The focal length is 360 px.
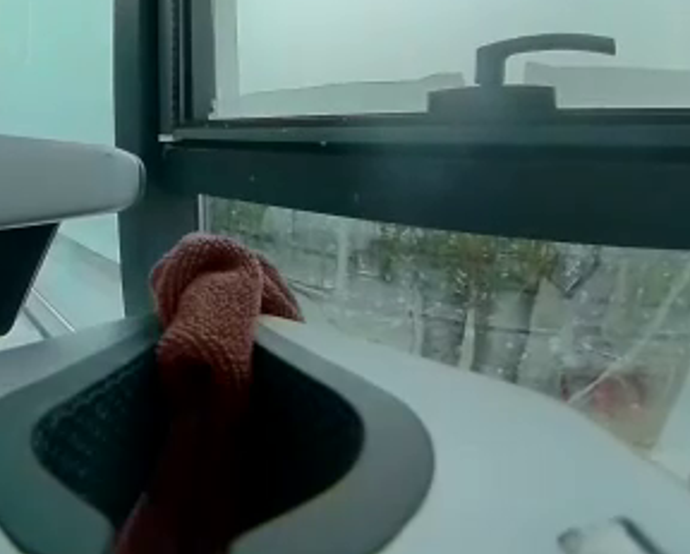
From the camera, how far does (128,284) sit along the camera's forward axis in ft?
1.766

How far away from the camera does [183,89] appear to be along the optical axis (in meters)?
0.429

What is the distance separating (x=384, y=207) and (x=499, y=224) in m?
0.106

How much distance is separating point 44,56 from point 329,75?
3.301 feet

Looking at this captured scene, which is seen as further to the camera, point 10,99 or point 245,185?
point 10,99

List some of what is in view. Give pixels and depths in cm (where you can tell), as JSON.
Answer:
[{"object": "black handle", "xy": [547, 44]}, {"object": "dark red cloth", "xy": [204, 308], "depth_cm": 8.4}]

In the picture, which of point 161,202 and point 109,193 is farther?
point 161,202

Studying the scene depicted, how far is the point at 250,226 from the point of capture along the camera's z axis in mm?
555

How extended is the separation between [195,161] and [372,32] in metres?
0.290

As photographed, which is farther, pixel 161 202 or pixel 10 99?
pixel 10 99

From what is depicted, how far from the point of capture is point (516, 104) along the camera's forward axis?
0.310m

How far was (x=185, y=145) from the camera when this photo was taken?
45.2 cm

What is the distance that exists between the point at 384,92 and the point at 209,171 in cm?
24.8

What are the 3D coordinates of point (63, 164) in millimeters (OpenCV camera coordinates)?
(-87, -30, 87)

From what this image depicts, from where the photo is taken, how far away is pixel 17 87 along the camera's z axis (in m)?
0.829

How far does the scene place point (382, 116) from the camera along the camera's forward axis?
0.342m

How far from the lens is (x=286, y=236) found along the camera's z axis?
0.533 meters

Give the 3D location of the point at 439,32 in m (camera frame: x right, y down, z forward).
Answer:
(0.118, -0.244, 0.340)
